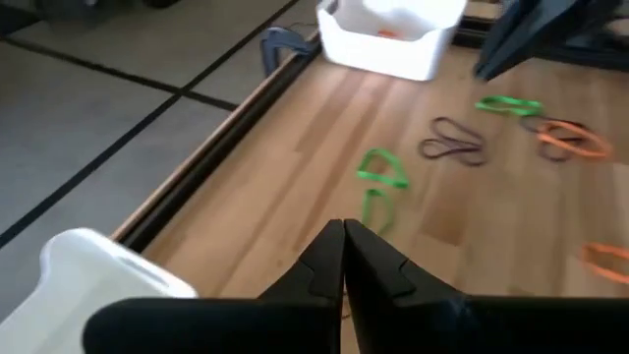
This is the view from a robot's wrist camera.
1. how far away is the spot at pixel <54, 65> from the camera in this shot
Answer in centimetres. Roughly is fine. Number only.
232
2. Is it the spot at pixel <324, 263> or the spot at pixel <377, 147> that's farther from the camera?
spot at pixel <377, 147>
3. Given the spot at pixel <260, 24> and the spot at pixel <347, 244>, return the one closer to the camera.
spot at pixel <347, 244>
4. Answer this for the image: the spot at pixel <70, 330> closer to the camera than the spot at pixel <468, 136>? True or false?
True.
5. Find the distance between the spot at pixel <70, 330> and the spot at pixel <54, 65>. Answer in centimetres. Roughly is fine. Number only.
286
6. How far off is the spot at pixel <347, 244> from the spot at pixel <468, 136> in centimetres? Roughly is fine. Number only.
36
